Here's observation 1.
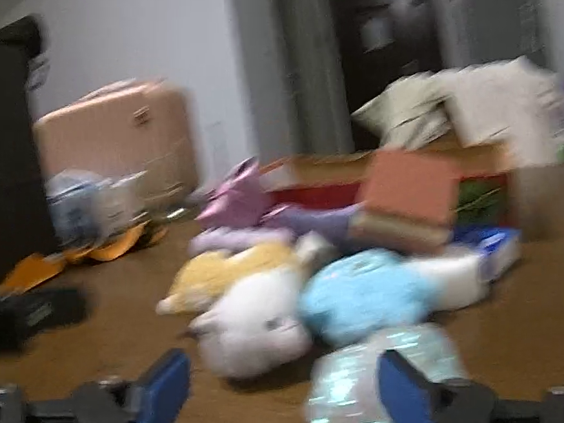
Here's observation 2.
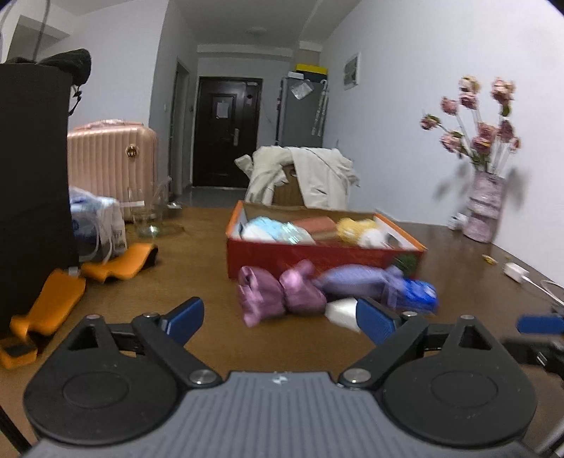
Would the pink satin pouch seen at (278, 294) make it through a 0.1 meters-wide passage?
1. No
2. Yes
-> 2. Yes
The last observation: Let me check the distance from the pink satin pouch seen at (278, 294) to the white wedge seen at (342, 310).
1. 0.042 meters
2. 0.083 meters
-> 2. 0.083 meters
